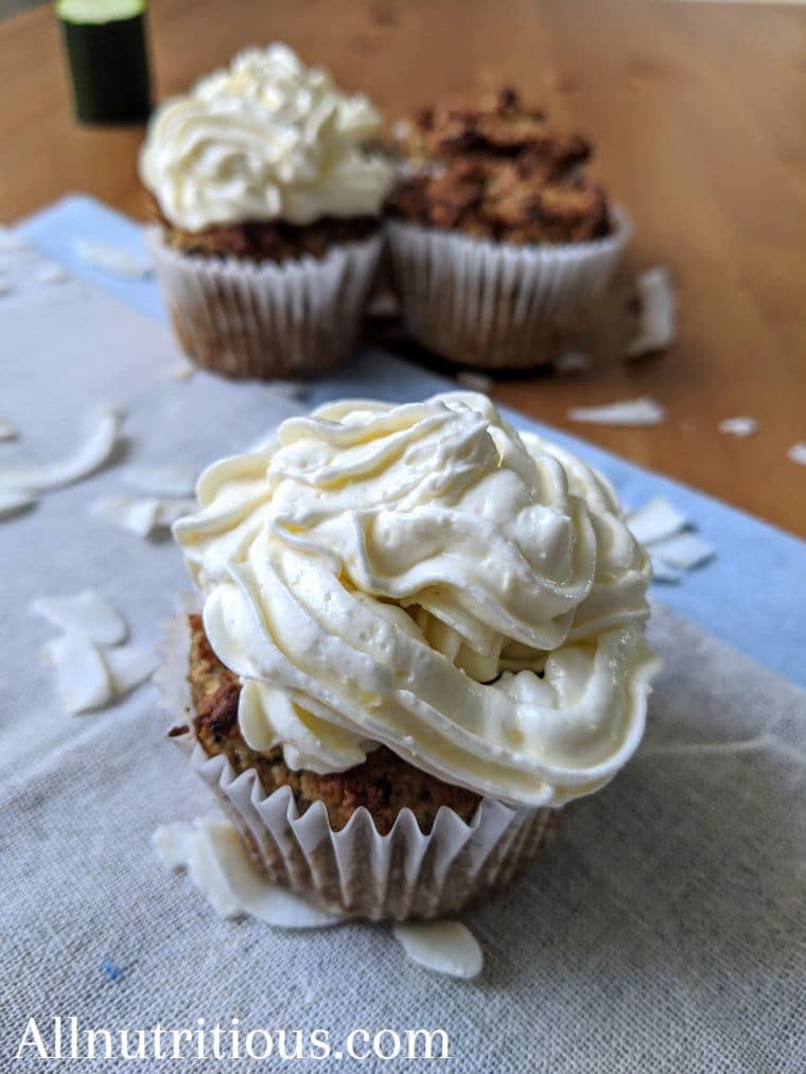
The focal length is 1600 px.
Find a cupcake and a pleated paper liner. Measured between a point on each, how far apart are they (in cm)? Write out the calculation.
Cupcake: at (407, 650), depth ≈ 23.3 cm
Pleated paper liner: at (357, 845), depth ≈ 24.8 cm
Gap in the image plane ≈ 3.2 cm
Depth gap = 24.8 - 23.3 = 1.5 cm
Straight-line distance = √(gap in the image plane² + depth gap²) = √(3.2² + 1.5²) = 3.5 cm
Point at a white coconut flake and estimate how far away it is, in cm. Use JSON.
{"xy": [233, 876], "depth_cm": 26.8}
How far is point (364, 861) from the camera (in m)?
0.252
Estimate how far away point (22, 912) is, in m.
0.259
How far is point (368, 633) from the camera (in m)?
0.234
